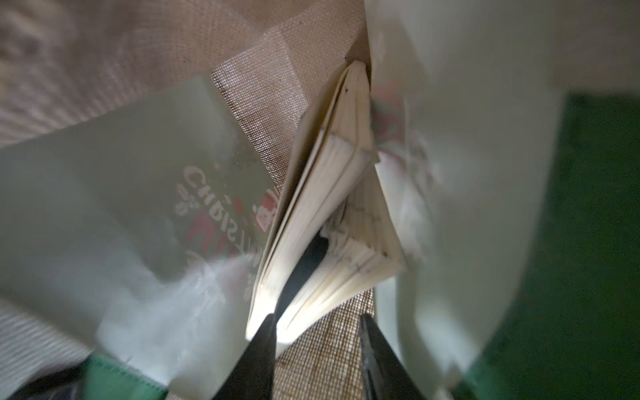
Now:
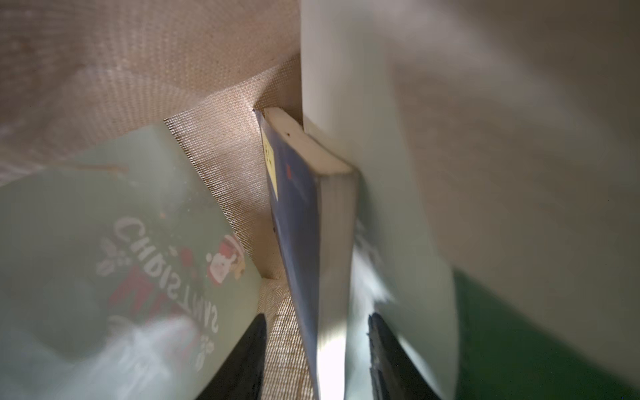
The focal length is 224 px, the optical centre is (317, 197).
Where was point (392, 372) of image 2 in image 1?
on the gripper
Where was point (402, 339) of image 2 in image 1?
moved
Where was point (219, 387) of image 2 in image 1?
on the gripper
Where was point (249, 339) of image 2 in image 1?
on the gripper
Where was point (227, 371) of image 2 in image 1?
on the gripper
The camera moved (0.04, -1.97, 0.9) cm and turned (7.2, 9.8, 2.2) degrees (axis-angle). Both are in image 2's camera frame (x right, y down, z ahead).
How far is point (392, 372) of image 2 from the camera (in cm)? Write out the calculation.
Same point in image 1: it moves with the camera, so can't triangulate
Depth by eye ~ 6.7 cm
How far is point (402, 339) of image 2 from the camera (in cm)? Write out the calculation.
Same point in image 1: it moved, so can't triangulate
Depth by eye ~ 8.0 cm
